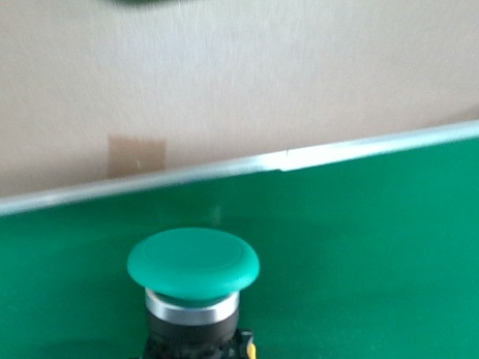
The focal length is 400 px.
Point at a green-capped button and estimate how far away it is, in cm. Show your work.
Location: (182, 263)
Opposite edges: (127, 264), (259, 264)
Size in pixels = 259 − 127 = 132 px
Physical size ≈ 4.2 cm
Distance from the camera = focal length × physical size ÷ size in pixels = 400 × 4.2 ÷ 132 = 12.7 cm
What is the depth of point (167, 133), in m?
0.205
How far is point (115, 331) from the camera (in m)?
0.162
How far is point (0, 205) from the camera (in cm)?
14.9
